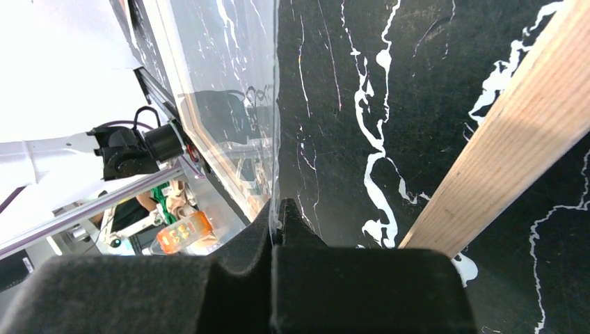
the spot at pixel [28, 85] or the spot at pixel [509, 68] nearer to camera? The spot at pixel [509, 68]
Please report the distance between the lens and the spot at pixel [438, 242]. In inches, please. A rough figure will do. 4 inches
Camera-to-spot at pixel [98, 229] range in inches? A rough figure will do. 40 inches
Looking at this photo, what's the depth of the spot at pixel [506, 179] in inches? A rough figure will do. 3 inches
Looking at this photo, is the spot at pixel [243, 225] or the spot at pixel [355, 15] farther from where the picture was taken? The spot at pixel [243, 225]
